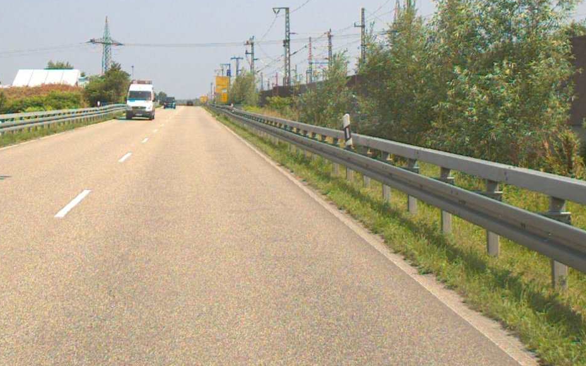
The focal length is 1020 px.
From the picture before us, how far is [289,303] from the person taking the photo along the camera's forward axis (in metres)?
7.86

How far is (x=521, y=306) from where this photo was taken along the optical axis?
7477mm

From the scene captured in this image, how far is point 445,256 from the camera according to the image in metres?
9.92

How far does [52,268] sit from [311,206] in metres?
6.51

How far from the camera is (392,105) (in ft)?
94.8

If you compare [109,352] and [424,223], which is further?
[424,223]

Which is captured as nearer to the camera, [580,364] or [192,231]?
[580,364]

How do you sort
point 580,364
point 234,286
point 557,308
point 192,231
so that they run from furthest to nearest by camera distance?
1. point 192,231
2. point 234,286
3. point 557,308
4. point 580,364

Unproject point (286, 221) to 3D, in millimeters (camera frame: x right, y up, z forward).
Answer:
(-89, -471, 13109)

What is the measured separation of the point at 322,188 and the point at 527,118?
5.10 metres

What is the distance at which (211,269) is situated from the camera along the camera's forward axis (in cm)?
932

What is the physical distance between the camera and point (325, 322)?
716cm

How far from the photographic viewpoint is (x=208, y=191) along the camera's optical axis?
1710cm

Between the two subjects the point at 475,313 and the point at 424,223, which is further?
the point at 424,223

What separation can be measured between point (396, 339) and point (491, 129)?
13.6 m

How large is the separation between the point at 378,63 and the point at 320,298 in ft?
70.1

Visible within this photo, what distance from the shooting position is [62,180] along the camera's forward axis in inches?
729

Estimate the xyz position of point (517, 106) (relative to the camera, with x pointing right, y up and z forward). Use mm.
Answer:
(4285, 1405, 19840)

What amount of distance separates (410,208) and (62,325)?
870 cm

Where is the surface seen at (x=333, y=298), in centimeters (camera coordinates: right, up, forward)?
(31, -85, 804)

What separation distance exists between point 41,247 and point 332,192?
7.08m

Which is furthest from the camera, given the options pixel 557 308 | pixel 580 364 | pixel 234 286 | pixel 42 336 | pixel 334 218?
pixel 334 218

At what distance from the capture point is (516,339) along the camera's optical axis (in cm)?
690
